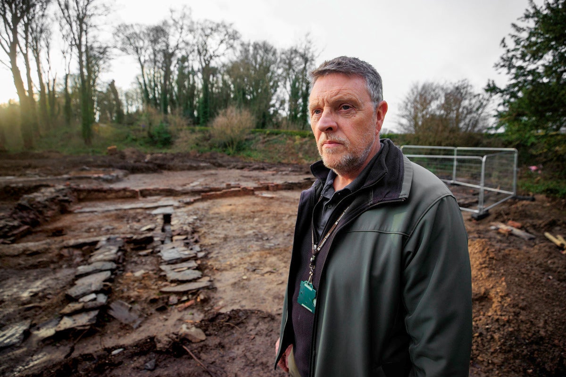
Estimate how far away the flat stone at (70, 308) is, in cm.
341.6
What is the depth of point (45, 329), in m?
3.162
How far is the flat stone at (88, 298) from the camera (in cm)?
361.3
